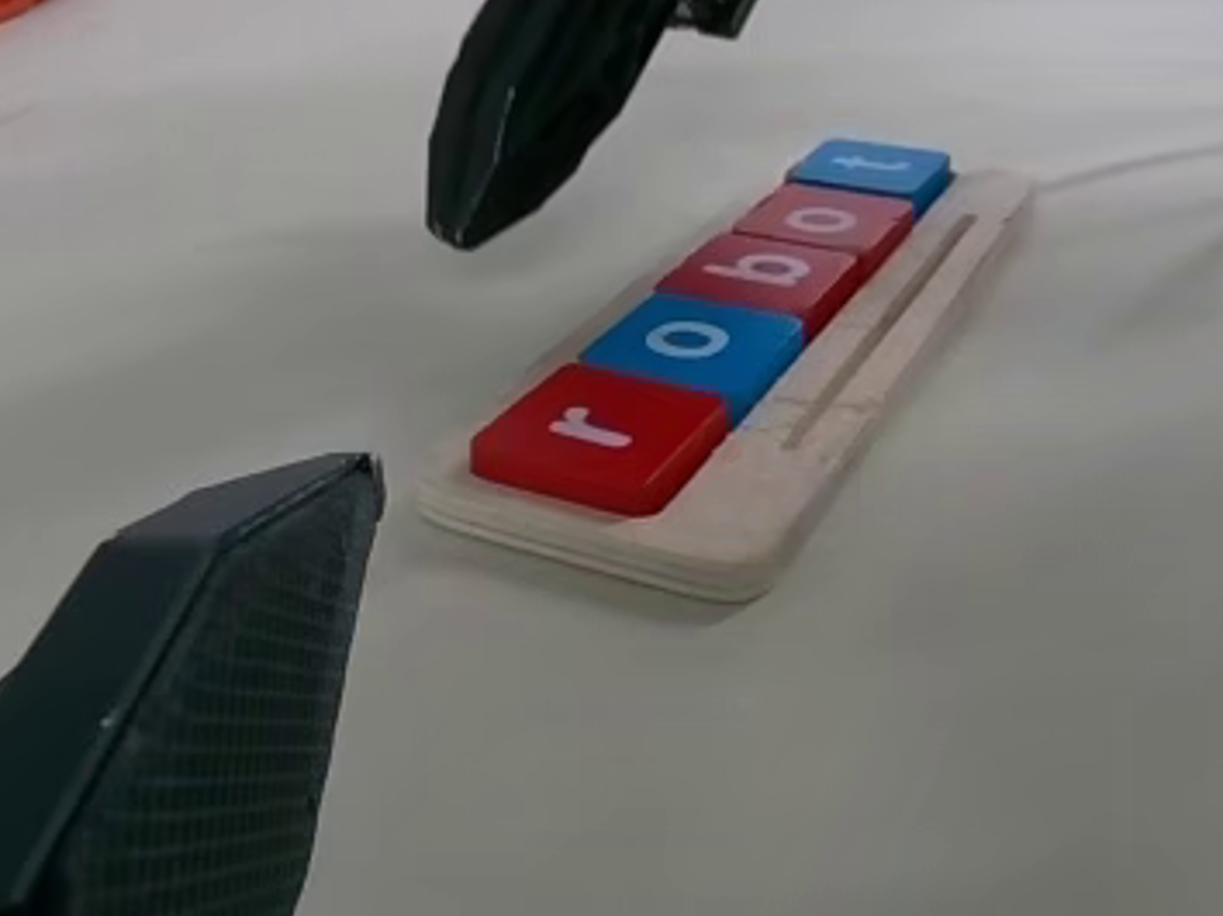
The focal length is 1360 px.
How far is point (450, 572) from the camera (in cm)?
19.0
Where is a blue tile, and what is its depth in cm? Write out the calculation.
Location: (872, 167)
Opposite edges: (812, 153), (946, 187)
Apparent size = √((946 - 812)² + (187 - 153)²) = 138 px
Actual size ≈ 2.9 cm
Depth = focal length · actual size / apparent size = 1360 · 2.9 / 138 = 28.6 cm
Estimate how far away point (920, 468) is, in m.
0.21
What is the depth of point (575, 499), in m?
0.19
